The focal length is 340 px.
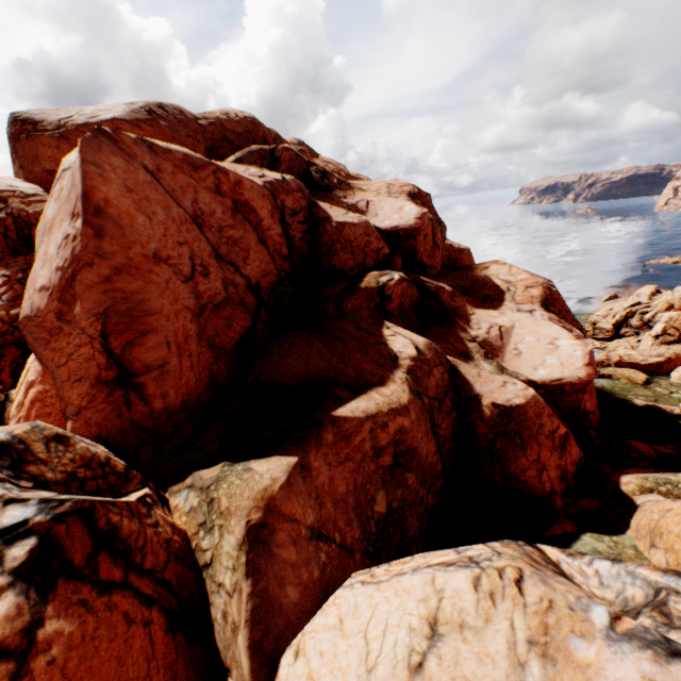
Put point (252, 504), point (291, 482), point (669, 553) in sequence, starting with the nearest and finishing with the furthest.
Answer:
1. point (252, 504)
2. point (291, 482)
3. point (669, 553)

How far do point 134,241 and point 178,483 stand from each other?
8.85 meters

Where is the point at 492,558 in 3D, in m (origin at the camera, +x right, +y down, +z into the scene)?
(2.82, 4.05, 6.34)

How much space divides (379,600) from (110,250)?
1305cm

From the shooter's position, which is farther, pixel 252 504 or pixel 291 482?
pixel 291 482

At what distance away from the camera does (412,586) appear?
19.8ft

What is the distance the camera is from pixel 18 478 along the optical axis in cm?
693

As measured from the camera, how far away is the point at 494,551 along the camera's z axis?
6.82 meters

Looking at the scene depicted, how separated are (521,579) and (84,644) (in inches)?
264

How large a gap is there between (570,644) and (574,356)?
1928 centimetres

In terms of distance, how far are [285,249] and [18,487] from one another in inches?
733

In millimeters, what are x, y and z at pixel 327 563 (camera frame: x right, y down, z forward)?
(-338, 5667, 8656)

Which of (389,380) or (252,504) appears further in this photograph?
(389,380)

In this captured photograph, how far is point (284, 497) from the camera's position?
8.59m

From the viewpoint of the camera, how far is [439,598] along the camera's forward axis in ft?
18.6

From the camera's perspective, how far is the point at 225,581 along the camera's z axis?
734cm

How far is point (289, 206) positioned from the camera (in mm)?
23500

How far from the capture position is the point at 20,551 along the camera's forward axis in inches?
204

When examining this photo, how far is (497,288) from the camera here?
27.1 m

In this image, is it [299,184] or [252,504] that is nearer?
[252,504]

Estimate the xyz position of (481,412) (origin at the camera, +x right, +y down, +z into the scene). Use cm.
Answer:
(722, 368, 1744)

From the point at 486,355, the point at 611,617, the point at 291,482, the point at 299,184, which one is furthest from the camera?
the point at 299,184

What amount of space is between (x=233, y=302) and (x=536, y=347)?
18688mm
